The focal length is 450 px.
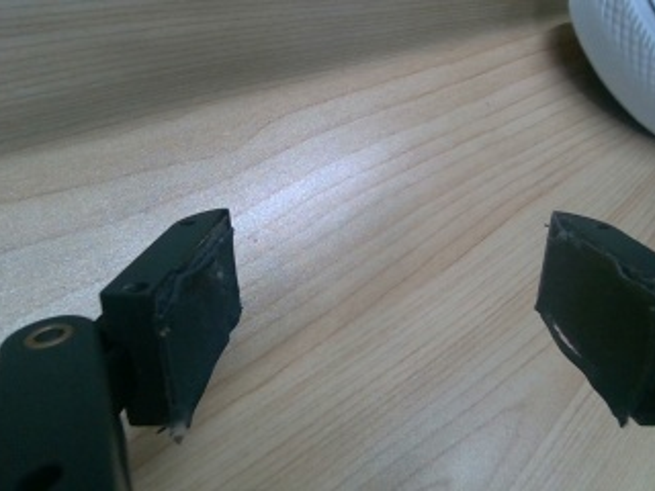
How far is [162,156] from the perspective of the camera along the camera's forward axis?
137 millimetres

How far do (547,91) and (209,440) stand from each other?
221 mm

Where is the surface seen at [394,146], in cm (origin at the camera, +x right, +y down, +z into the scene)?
(2.6, -3.8, 17.0)

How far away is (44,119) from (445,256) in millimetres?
131

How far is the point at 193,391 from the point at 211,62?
11.6 centimetres

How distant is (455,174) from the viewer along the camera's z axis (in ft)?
0.579

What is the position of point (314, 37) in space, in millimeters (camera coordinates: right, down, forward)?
(-5, -82, 176)

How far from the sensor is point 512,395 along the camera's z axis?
0.488ft

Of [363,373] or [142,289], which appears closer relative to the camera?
[142,289]

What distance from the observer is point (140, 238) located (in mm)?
127

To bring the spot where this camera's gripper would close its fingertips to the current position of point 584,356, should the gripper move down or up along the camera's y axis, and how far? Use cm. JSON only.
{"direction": "down", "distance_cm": 2.1}

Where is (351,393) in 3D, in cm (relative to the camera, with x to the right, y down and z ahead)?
(0.7, 4.4, 13.1)

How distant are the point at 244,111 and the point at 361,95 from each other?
0.158 ft

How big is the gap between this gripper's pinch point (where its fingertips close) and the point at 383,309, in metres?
0.039

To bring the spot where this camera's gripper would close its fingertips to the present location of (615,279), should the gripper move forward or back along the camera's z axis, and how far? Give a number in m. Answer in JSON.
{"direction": "back", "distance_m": 0.034}

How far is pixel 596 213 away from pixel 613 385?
147 mm

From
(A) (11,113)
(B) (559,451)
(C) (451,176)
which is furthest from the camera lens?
(C) (451,176)

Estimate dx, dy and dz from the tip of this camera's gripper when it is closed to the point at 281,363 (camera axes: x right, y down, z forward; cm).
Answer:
(-3.2, 3.1, 1.7)

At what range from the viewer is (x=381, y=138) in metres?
0.170

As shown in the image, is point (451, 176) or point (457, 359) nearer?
point (457, 359)

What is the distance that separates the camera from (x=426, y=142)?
177 millimetres

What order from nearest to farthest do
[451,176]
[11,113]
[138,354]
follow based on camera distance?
[138,354], [11,113], [451,176]

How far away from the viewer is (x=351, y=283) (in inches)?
5.65

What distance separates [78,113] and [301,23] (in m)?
0.090

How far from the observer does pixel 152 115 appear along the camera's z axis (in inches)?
5.55

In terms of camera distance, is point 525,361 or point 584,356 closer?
point 584,356

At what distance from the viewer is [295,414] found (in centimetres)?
12.3
